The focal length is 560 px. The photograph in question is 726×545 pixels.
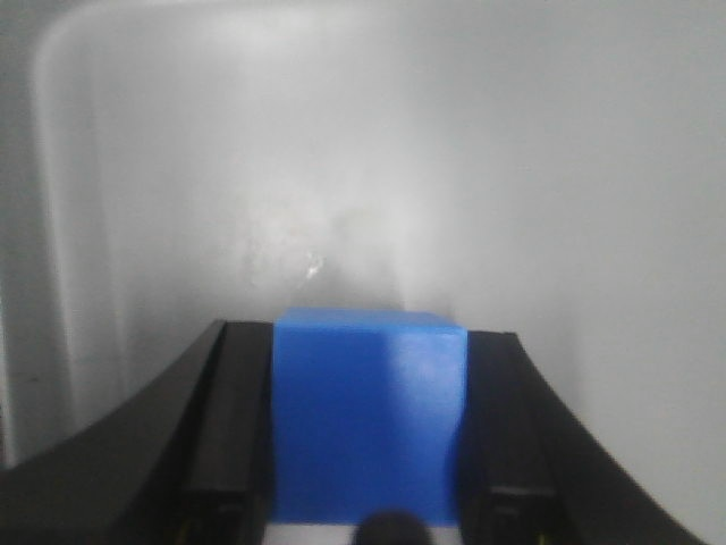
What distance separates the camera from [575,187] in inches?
6.62

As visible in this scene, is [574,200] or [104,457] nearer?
[104,457]

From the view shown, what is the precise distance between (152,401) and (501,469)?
0.169 feet

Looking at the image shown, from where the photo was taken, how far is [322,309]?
0.120 m

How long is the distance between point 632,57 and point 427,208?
0.068 metres

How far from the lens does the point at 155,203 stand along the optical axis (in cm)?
15.8

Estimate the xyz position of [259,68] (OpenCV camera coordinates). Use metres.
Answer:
(-0.028, -0.052, 0.165)

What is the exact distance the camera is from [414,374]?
9.7cm

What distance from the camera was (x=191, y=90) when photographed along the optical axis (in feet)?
0.531

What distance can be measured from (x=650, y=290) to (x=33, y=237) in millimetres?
175

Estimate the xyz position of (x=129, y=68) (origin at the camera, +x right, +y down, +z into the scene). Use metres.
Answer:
(-0.064, -0.051, 0.160)

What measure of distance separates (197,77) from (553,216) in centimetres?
11.2

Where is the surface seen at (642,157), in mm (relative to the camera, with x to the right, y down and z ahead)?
(80, -25, 157)

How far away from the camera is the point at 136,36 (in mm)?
161

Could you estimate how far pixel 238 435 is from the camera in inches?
3.33

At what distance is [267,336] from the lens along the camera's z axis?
10.9 centimetres

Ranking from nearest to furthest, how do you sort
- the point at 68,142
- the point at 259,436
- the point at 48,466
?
the point at 48,466
the point at 259,436
the point at 68,142

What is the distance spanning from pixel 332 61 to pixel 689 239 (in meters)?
0.112

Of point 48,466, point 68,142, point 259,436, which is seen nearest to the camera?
point 48,466

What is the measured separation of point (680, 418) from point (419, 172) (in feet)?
0.338

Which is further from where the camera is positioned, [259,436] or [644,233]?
[644,233]

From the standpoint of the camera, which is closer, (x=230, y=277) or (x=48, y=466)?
(x=48, y=466)

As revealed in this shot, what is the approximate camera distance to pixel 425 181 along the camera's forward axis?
16.7 centimetres
